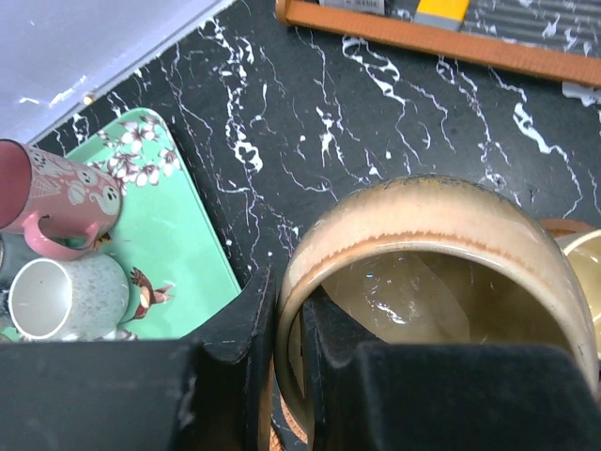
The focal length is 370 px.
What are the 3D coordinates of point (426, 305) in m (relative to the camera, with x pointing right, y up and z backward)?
(0.058, -0.034, -0.159)

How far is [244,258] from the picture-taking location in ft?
1.290

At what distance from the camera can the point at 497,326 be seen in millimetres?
139

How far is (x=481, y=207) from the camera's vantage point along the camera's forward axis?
0.102 meters

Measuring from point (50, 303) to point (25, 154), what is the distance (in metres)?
0.159

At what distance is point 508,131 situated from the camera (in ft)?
1.094

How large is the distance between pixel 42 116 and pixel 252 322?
553 millimetres

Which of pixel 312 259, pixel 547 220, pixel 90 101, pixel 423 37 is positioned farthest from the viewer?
pixel 90 101

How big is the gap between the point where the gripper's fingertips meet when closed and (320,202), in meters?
0.234

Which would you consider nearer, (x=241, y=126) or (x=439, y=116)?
(x=439, y=116)

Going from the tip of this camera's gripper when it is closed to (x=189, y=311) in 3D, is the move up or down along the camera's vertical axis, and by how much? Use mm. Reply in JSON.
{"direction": "down", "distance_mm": 72}

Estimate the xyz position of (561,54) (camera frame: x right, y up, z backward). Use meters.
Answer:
(0.224, 0.145, -0.305)

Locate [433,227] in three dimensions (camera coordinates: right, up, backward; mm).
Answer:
(36, 0, -95)

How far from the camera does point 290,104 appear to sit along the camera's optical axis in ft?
1.301

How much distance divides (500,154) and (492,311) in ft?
0.802

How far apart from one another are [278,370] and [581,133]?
350mm

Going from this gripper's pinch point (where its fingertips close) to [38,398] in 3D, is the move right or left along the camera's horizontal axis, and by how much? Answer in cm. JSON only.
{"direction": "left", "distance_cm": 2.0}

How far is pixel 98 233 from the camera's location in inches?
16.23

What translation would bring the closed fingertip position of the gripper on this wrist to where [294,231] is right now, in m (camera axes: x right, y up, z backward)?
(0.003, 0.015, -0.232)

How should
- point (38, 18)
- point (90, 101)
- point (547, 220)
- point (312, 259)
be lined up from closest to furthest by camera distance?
point (312, 259)
point (547, 220)
point (38, 18)
point (90, 101)

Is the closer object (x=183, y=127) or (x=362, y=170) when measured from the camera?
(x=362, y=170)

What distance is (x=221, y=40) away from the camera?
16.92 inches

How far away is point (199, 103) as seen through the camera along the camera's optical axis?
1.407 feet

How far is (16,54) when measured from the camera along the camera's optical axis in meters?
0.412

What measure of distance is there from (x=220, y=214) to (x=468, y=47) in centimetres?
29.0
